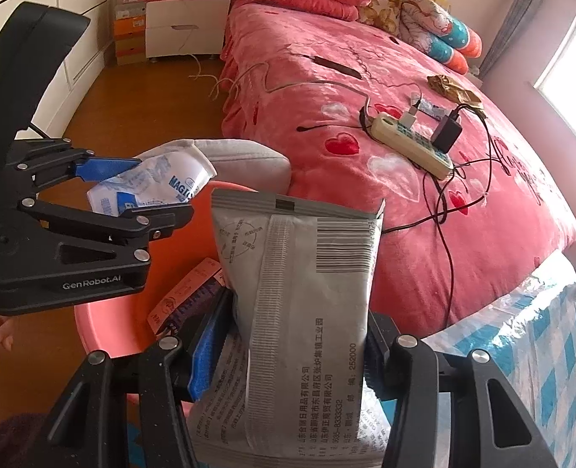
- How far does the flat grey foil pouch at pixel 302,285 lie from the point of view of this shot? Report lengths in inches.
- Approx. 3.8 inches
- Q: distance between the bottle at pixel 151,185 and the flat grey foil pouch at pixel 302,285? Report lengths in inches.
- Approx. 5.0 inches
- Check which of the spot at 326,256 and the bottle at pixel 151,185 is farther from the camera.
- The bottle at pixel 151,185
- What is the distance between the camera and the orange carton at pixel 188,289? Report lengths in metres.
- Approx. 0.309 metres
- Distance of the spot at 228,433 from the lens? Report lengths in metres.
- Approx. 0.074 metres
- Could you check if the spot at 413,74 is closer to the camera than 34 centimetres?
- No
